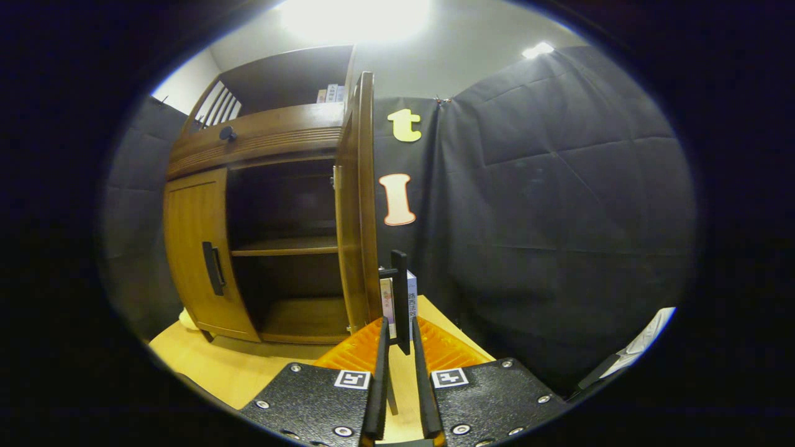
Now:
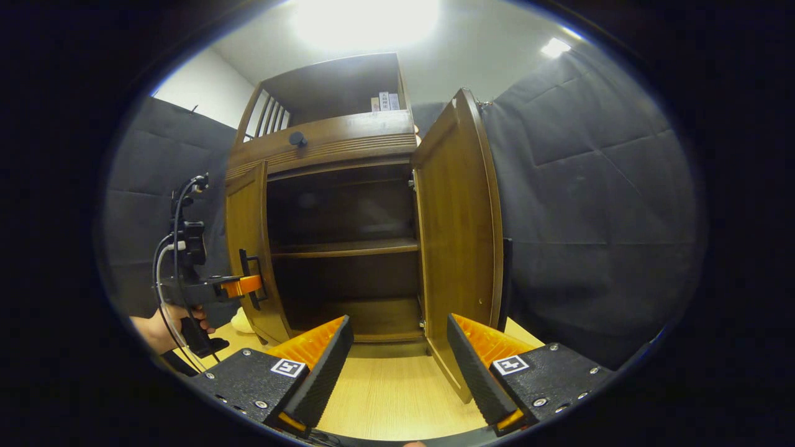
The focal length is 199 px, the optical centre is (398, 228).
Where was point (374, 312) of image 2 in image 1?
[307, 312]
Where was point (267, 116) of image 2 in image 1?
[217, 107]
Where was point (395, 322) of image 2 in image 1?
[329, 323]
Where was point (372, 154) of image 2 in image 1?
[298, 149]
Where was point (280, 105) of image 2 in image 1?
[233, 97]
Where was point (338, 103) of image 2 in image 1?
[286, 95]
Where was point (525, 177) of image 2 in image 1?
[472, 176]
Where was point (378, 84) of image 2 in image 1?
[328, 76]
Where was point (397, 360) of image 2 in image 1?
hidden
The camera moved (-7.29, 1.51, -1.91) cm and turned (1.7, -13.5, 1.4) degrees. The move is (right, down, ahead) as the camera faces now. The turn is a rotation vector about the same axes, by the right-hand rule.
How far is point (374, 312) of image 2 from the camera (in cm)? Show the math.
Same point in image 1: (307, 312)
Lens distortion: too large to triangulate
Depth by eye ≈ 62.4 cm
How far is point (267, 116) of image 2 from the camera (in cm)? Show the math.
Same point in image 1: (217, 107)
Lens distortion: too large to triangulate
Depth by eye ≈ 59.1 cm
